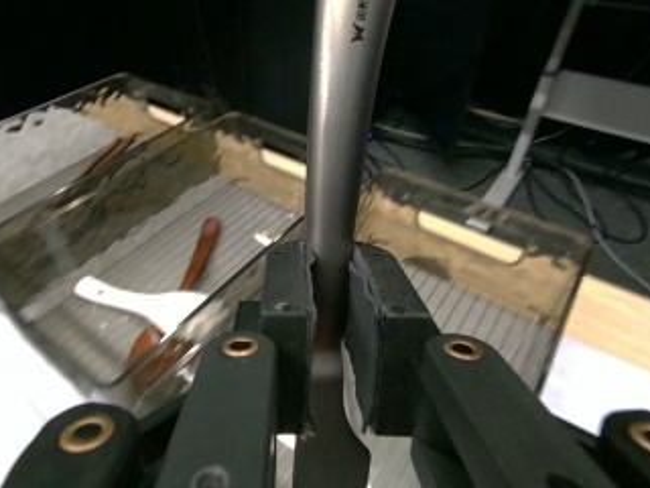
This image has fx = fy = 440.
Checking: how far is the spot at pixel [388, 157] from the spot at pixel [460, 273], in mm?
1405
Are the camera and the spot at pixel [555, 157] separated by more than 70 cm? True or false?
true
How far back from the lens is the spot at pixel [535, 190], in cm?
159.2
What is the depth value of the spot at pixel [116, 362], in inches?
11.9
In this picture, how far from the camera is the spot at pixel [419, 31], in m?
1.645
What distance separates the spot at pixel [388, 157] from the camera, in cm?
172.4
